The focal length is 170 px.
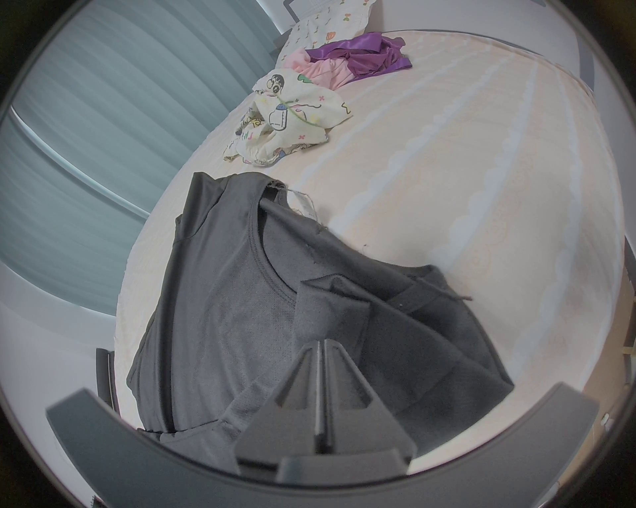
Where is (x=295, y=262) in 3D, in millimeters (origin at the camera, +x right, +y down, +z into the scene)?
(-18, 7, 141)

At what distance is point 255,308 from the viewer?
0.458 feet

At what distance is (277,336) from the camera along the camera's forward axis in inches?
4.81

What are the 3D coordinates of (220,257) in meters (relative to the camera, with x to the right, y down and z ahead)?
(-0.115, 0.004, 0.186)

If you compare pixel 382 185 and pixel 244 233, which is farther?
pixel 244 233

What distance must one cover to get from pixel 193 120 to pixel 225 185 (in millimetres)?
1310

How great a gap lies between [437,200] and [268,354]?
172 millimetres

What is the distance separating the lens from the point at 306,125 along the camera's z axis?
155 millimetres

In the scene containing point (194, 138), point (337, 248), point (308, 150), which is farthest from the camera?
point (194, 138)

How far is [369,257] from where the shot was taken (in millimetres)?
117

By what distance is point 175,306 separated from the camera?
20.5 centimetres

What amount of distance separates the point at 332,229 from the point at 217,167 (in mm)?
389

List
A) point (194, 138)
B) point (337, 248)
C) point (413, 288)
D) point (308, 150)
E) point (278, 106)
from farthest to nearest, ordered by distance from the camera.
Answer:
point (194, 138) → point (308, 150) → point (278, 106) → point (337, 248) → point (413, 288)

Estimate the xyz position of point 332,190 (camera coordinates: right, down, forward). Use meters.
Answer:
(0.014, -0.060, 0.156)

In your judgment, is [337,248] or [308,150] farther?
[308,150]

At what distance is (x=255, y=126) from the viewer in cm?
19.1

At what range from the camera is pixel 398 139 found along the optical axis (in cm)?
14.4

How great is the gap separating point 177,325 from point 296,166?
0.268m

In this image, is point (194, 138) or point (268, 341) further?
point (194, 138)

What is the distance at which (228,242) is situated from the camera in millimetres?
188

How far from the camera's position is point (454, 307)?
0.075 m

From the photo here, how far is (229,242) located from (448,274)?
209 millimetres

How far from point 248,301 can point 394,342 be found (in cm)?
12.2
